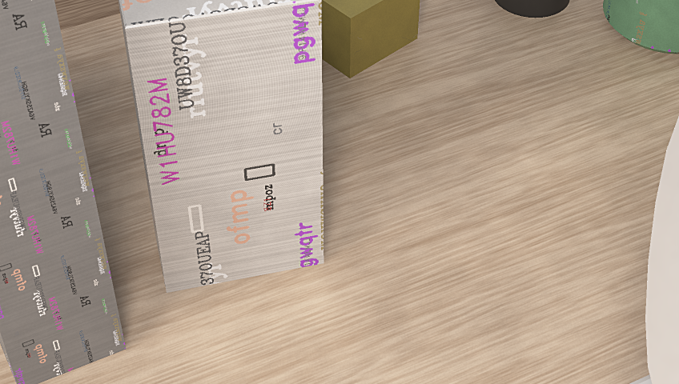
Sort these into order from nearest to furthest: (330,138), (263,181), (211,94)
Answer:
(211,94) → (263,181) → (330,138)

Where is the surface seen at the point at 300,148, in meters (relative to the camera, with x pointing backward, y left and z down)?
(-0.585, 0.019, -0.022)

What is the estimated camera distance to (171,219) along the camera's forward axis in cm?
59.7

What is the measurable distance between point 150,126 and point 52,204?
61 mm

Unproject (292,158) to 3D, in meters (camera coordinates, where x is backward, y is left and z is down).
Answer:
(-0.588, 0.023, -0.017)

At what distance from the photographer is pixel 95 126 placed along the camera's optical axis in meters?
0.73

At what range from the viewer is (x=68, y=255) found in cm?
54.5

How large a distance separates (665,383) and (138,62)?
264 mm

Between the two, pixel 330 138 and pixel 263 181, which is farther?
pixel 330 138

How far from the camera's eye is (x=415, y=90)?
755 mm

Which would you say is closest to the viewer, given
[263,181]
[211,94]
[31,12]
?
[31,12]

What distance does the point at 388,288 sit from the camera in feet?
2.10

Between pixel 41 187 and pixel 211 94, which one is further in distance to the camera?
pixel 211 94

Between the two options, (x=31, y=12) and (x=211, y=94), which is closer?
(x=31, y=12)

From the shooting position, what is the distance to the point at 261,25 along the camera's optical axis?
526 millimetres

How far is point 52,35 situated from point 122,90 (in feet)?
0.96

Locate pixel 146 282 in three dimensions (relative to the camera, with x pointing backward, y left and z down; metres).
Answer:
(-0.641, 0.105, 0.049)

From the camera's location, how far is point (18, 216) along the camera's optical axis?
51.5 centimetres

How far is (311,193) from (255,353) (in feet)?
0.29

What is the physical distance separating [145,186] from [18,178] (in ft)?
0.64

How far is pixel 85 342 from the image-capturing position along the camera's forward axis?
0.59m

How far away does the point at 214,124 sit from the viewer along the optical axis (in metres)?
0.56

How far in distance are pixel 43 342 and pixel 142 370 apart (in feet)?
0.18
